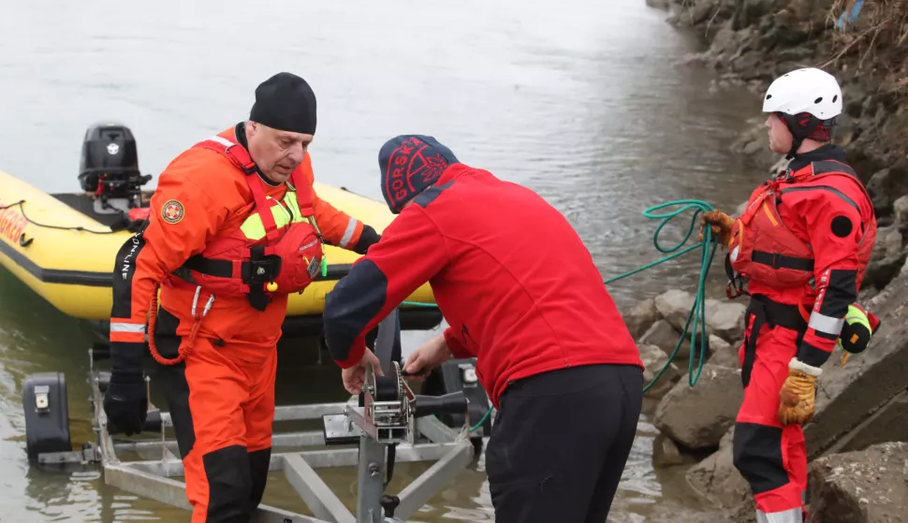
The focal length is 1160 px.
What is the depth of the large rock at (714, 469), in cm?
540.6
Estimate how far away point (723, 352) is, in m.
6.434
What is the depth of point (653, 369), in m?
6.779
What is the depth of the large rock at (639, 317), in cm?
767.6
